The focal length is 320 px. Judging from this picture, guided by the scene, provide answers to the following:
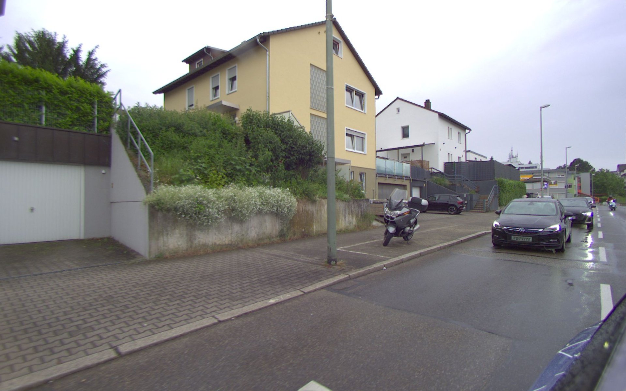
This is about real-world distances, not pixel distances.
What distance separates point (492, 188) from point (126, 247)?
32.6 meters

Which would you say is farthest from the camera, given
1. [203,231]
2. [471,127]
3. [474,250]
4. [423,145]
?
[471,127]

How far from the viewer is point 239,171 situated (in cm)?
947

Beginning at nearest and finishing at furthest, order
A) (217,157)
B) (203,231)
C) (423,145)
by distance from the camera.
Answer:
(203,231)
(217,157)
(423,145)

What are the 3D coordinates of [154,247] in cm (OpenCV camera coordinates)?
(-334, 116, 701)

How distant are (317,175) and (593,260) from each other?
904 centimetres

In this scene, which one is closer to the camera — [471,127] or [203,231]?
[203,231]

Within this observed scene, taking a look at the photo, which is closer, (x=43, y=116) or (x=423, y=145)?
(x=43, y=116)

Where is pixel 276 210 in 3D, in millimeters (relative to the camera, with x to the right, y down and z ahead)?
(-952, 530, 9597)

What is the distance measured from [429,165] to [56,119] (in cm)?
2961

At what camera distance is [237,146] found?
33.0ft

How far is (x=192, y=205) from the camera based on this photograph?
7.55 meters

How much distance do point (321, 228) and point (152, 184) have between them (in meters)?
5.63

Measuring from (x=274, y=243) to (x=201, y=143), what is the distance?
11.0ft

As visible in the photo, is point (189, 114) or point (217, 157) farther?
point (189, 114)

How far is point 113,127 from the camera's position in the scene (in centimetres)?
939

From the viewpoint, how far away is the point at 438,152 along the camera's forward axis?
3343cm

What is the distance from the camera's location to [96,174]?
34.5 feet

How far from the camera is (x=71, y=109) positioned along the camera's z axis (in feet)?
34.5

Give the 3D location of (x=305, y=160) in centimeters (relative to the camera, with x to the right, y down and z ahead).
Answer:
(-13, -113, 1211)

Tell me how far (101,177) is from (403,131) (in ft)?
101

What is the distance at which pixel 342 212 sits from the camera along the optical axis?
40.0ft

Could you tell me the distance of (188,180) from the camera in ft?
26.8
